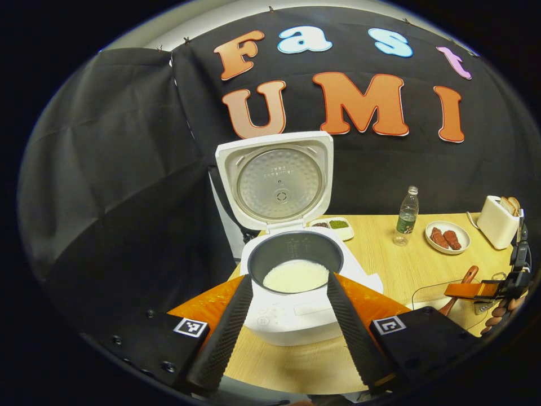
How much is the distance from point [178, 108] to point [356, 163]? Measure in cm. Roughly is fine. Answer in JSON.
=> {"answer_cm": 96}
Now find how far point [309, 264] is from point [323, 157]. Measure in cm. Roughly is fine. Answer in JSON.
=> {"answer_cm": 31}
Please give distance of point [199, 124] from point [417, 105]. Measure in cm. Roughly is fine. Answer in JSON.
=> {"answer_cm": 105}
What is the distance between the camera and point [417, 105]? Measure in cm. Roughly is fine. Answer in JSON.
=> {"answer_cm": 41}
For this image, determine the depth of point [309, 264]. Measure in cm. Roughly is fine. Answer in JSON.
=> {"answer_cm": 45}
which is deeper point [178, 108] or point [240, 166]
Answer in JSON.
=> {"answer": "point [178, 108]"}
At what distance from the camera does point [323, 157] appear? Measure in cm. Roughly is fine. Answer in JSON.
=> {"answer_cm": 35}
